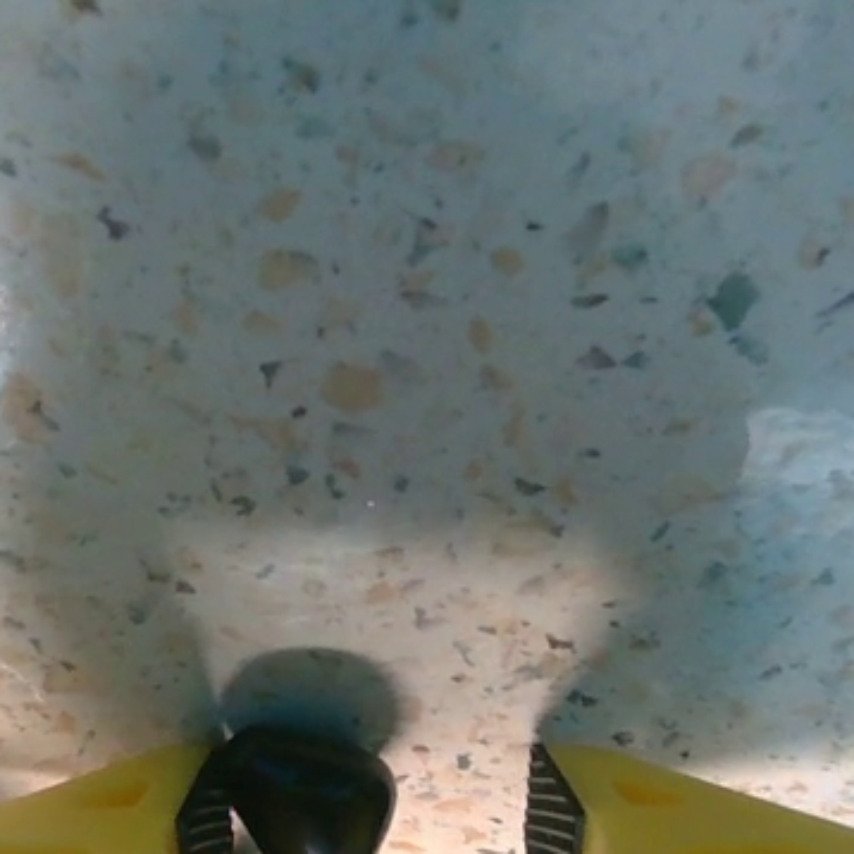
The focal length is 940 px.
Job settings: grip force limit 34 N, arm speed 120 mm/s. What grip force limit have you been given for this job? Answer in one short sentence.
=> The grip force limit is 34 N.
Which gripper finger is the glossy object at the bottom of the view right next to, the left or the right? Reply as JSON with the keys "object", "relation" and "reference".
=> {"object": "glossy black object", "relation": "next to", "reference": "left gripper finger"}
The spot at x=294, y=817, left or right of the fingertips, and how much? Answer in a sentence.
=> It comes to 0.8 cm to the left.
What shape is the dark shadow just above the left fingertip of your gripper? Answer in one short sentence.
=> The shadow has a rounded, dome-like shape.
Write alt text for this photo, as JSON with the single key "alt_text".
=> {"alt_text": "Wrist camera view of a speckled, pale surface, with two yellow gripper fingers with black ridged tips at the bottom and a glossy black object beside the left one."}
